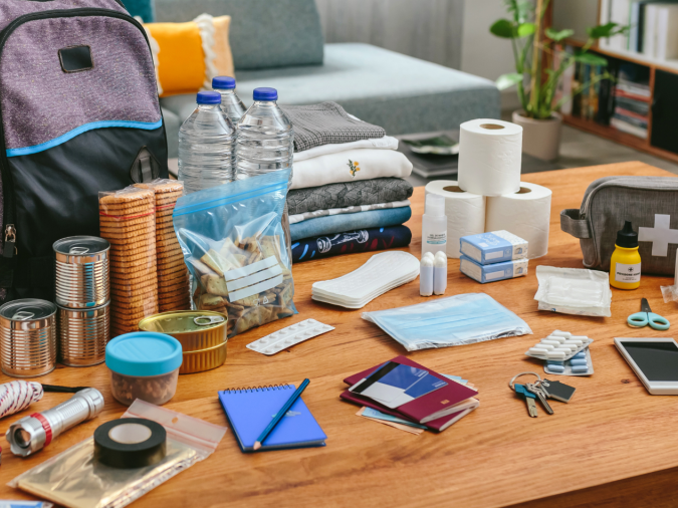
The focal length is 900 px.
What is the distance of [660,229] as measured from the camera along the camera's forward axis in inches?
50.1

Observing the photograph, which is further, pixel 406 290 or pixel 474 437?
pixel 406 290

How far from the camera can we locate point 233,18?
11.3 ft

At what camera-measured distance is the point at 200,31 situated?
124 inches

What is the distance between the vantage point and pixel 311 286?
123cm

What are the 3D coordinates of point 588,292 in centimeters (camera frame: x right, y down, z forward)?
(32, 5, 120)

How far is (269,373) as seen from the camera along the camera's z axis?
999 millimetres

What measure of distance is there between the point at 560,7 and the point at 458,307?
3993 mm

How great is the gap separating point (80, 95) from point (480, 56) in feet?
13.2

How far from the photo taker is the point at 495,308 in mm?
1158

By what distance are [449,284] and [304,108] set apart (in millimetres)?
413

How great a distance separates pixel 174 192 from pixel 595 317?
1.81 ft

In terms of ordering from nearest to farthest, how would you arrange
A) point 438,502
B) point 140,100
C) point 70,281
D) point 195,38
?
point 438,502
point 70,281
point 140,100
point 195,38

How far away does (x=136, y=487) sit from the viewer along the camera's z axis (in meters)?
0.78

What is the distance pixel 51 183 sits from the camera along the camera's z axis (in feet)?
3.42

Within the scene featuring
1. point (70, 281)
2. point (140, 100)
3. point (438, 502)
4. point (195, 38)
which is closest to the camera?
point (438, 502)

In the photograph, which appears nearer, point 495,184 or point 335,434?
point 335,434

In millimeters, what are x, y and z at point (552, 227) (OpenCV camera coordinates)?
(341, -43, 1459)

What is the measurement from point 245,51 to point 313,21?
0.32 metres

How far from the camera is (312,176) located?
50.9 inches

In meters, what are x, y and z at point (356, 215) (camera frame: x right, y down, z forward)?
(0.02, -0.06, 1.34)

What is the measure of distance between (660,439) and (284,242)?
1.61 feet
